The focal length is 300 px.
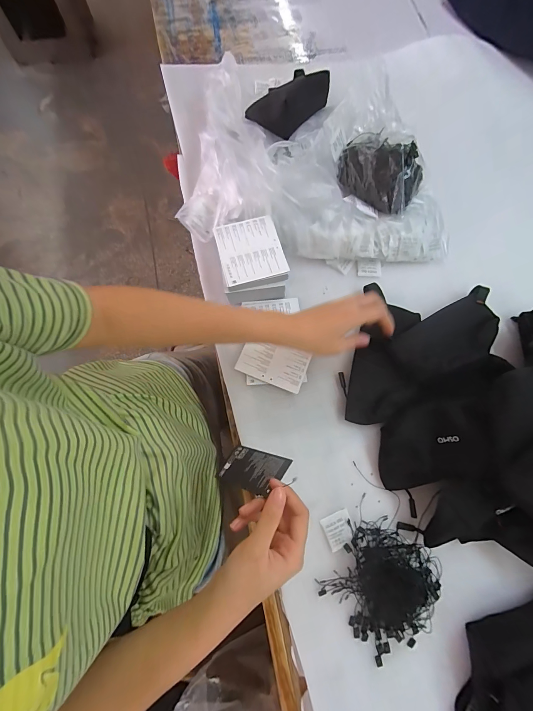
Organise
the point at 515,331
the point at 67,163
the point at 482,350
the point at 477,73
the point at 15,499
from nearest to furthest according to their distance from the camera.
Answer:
1. the point at 15,499
2. the point at 482,350
3. the point at 515,331
4. the point at 477,73
5. the point at 67,163

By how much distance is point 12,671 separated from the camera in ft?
0.578

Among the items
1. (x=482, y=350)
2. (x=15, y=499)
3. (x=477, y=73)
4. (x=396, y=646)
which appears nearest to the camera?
(x=15, y=499)

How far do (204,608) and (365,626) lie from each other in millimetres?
233

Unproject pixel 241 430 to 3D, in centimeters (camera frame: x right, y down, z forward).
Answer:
(-3.6, 10.9, 43.8)

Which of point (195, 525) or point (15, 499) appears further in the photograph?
point (195, 525)

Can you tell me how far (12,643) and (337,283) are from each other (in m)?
0.518

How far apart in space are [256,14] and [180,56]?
0.715 feet

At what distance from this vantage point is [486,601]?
38.7 centimetres

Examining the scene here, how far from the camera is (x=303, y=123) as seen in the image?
1.763 ft

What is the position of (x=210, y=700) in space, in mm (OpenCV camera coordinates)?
(-84, 516, 455)

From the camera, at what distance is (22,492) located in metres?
0.198

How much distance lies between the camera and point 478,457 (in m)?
0.369

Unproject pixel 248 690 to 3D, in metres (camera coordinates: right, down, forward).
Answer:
(-0.029, 0.532, 0.482)

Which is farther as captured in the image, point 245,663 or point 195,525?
point 245,663

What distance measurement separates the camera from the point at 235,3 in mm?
676

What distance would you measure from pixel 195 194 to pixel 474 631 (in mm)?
720

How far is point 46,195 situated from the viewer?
1401 millimetres

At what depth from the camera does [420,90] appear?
0.590 m

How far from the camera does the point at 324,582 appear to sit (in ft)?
1.266

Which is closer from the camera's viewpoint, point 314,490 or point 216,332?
point 216,332

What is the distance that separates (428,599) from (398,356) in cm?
30.8

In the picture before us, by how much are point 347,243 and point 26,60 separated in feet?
8.163
